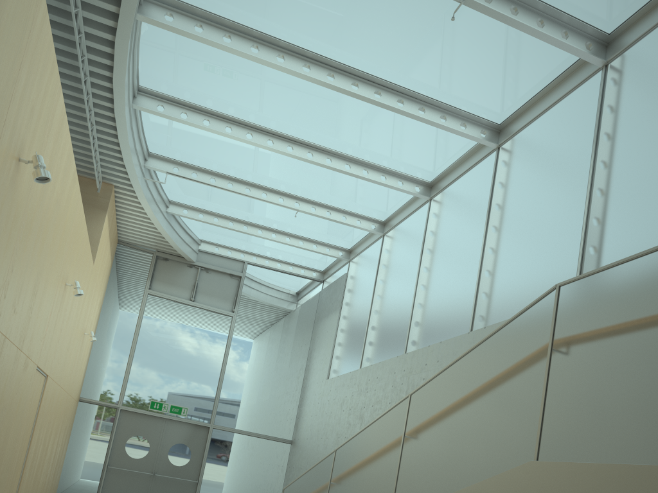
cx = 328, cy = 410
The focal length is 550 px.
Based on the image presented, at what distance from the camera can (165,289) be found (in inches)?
480

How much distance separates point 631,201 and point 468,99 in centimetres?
280

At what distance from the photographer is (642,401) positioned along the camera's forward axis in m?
2.40

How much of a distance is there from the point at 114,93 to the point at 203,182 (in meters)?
2.75

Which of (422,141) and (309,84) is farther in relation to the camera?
(422,141)

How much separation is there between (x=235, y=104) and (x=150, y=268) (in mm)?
5568

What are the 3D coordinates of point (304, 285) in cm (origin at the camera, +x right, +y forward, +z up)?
(-59, 1331, 302)

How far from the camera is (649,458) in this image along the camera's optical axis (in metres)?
2.30

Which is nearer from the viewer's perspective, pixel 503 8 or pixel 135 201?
pixel 503 8

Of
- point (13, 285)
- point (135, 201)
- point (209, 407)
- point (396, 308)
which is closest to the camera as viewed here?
point (13, 285)

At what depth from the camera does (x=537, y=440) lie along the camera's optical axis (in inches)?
116

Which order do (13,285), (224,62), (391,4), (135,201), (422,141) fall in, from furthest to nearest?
(135,201), (422,141), (224,62), (391,4), (13,285)

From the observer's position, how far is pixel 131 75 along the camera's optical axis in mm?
6594

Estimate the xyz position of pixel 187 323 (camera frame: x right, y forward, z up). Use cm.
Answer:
(-319, 1227, 195)

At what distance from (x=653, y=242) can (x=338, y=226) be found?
7.08 metres

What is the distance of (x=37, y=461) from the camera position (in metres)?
7.71

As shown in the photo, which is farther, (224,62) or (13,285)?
(224,62)

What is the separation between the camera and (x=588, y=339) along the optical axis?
9.07 feet

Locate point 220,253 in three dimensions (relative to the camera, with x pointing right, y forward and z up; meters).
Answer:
(-2.50, 12.60, 3.60)

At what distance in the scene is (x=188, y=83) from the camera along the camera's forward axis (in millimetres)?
6931

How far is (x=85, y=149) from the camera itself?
26.4 ft

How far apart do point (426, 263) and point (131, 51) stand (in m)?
4.66

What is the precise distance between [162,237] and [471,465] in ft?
32.2
